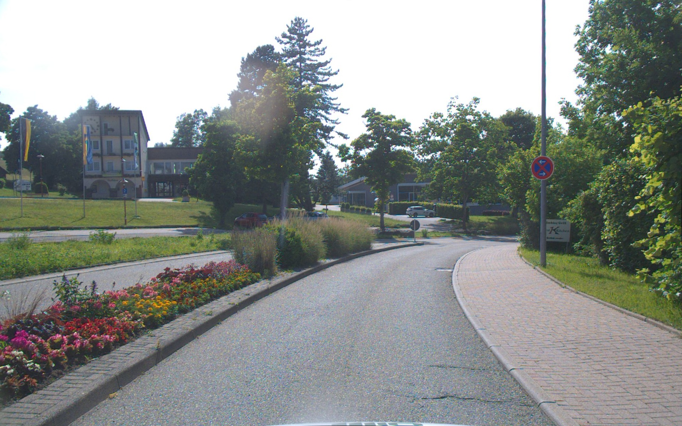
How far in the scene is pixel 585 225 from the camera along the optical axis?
15.4 meters

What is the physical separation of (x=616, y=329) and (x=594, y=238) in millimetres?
8934

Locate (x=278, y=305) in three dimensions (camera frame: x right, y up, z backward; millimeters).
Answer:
(-1156, -1554, -9727)

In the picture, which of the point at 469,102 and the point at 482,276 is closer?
the point at 482,276

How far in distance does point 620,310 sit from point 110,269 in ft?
41.9

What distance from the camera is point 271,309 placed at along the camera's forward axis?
9.29 meters

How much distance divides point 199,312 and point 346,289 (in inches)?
166

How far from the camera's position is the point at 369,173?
4290 cm

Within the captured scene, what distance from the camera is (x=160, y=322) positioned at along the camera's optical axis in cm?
699

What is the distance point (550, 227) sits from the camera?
20825 millimetres

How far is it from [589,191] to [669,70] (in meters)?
4.21

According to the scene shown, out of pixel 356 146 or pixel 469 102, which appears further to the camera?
pixel 469 102

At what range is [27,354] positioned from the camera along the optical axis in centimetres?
491

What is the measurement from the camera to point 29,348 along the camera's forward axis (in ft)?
16.5

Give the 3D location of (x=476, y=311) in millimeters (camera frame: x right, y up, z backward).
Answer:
(2069, -1541, -9109)

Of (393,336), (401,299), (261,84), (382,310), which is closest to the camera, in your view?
(393,336)

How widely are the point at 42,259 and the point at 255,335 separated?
34.3 ft

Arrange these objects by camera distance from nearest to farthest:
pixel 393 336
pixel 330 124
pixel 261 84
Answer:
pixel 393 336, pixel 261 84, pixel 330 124

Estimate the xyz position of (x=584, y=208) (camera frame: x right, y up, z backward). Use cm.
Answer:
(656, 2, -1579)

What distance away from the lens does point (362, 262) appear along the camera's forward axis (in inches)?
733

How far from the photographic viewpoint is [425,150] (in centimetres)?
7301

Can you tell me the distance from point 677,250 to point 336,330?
200 inches
